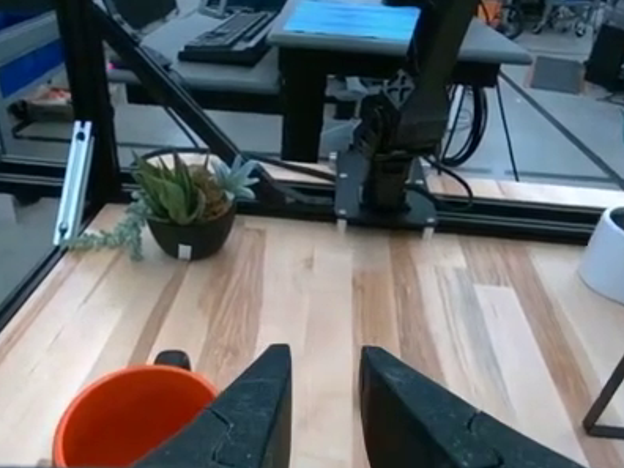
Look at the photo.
[request] Swiping the orange mug toward the gripper: left or right, from the camera's view?
[reply] right
[request] Which direction, right or left, would a camera pan that heads toward the orange mug?
[reply] left
